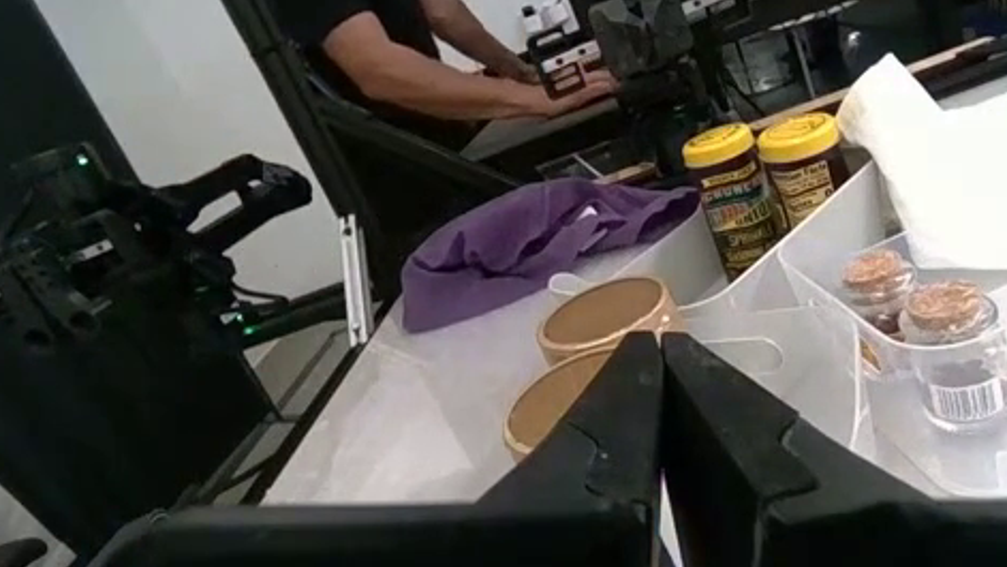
Query: Could you tell me whether the tiny jar @ <950, 317> would fit into a gap 53 millimeters wide? Return a boolean.
Result: True
Query: Tell me the distance from the camera to the tiny jar @ <950, 317>.
Result: 289 millimeters.
Query: What is the longest measurement of the tiny jar @ <950, 317>?
Result: 69 millimeters.
